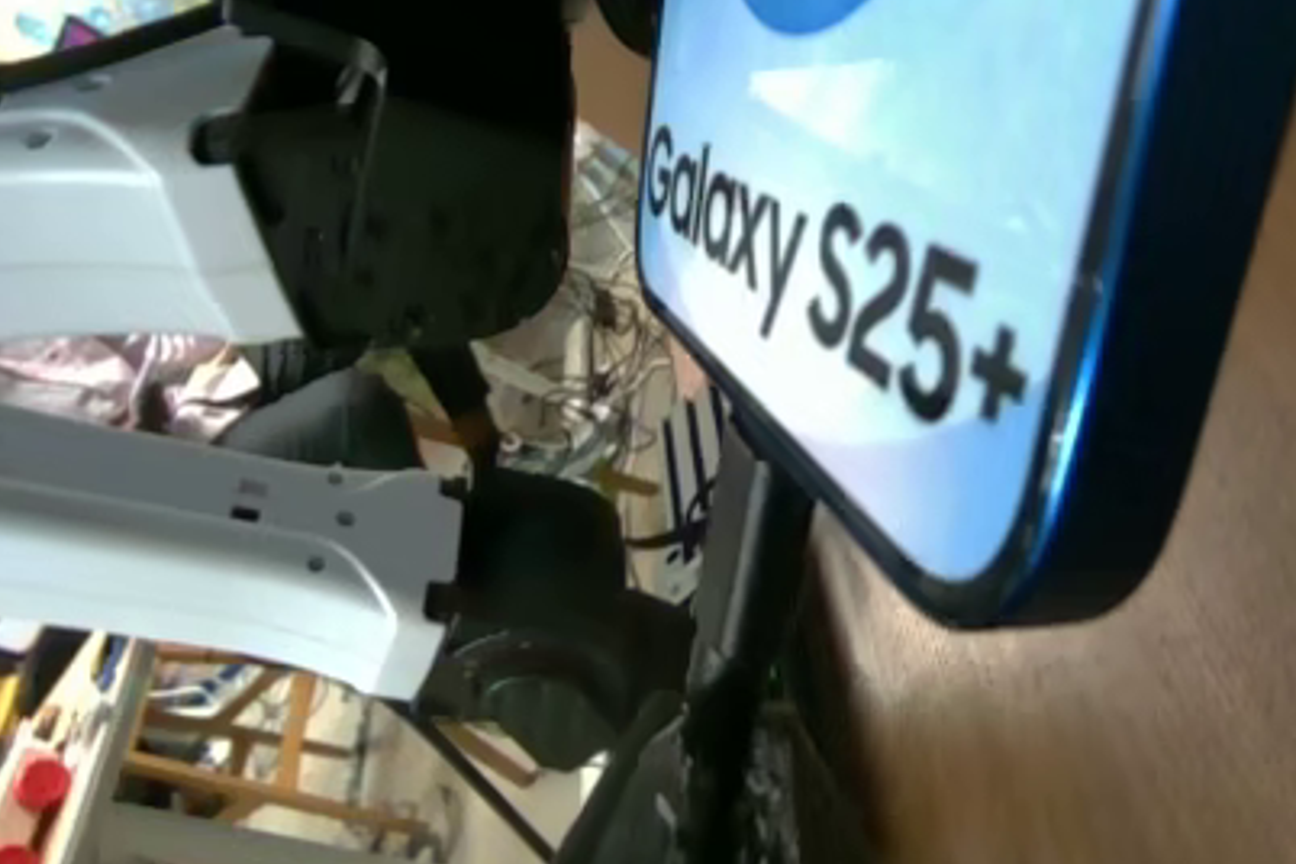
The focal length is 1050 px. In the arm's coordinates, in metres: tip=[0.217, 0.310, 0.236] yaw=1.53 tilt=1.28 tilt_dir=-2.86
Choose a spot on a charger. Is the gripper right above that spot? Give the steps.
Charger: pixel (736, 578)
Where the gripper would land: below the picture
Error right in the picture ≈ 0.017 m
Error up in the picture ≈ 0.004 m
Picture right, in the arm's axes = (cos(yaw), sin(yaw)) = (cos(1.53), sin(1.53)) = (0.041, 0.999)
Picture up, in the arm's axes = (-sin(yaw), cos(yaw)) = (-0.999, 0.041)
Move = error right · picture right + error up · picture up = 0.017 · (0.041, 0.999) + 0.004 · (-0.999, 0.041) = (-0.003, 0.017) m
Target = tip + move = (0.217, 0.310) + (-0.003, 0.017) = (0.214, 0.327) m
Length of the move = √((-0.003)² + 0.017²) = 0.017 m
Lined up (within 0.02 m)? 0.017 < 0.02, so yes
